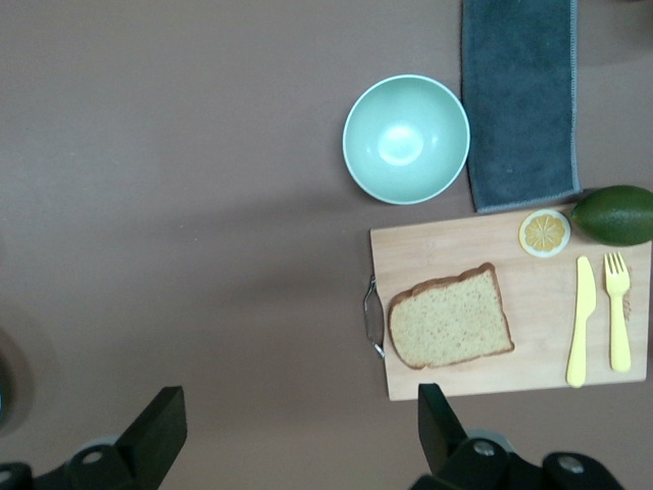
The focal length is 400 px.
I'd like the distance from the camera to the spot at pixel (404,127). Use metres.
0.453 metres
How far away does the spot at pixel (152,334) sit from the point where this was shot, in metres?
0.546 metres
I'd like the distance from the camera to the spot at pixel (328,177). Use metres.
0.484 metres
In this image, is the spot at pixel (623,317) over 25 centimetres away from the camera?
Yes
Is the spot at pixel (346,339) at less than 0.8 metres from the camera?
Yes
